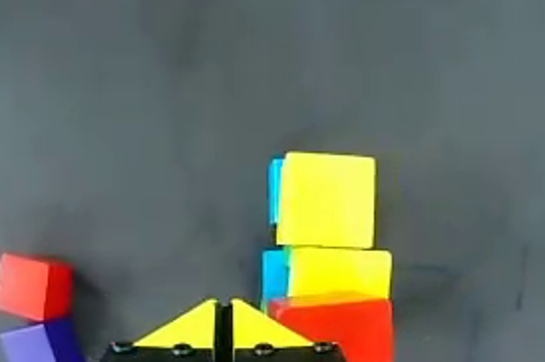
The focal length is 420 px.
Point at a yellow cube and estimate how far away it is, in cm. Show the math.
Location: (327, 187)
Opposite edges: (280, 198), (374, 202)
Apparent size = √((374 − 280)² + (202 − 198)²) = 94 px
Real size ≈ 3.1 cm
Distance = focal length × real size / apparent size = 420 × 3.1 / 94 = 13.9 cm
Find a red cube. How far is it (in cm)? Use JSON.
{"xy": [34, 287], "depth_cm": 18.4}
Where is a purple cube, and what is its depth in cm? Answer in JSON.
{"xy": [42, 351], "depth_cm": 17.6}
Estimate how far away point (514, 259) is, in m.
0.207
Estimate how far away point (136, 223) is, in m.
0.221
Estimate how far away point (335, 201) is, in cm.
13.3
